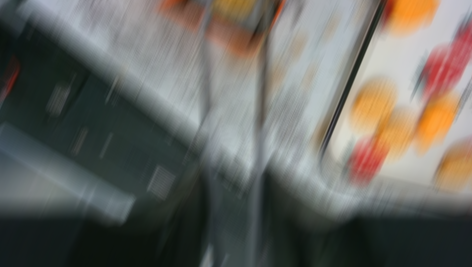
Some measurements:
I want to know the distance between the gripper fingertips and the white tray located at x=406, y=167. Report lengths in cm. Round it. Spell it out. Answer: Twenty-nine centimetres.
